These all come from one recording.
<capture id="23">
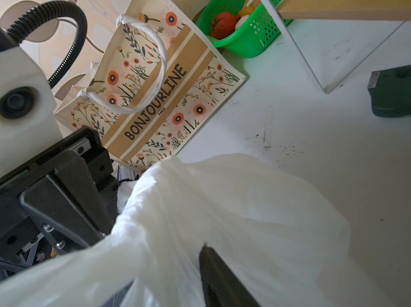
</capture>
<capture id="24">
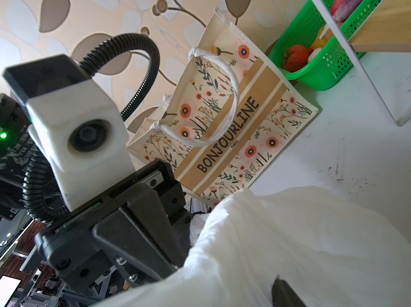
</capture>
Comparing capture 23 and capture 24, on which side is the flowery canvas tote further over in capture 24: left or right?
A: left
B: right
B

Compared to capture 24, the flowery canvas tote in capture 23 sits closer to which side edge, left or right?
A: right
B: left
B

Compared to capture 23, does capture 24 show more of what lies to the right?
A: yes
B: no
B

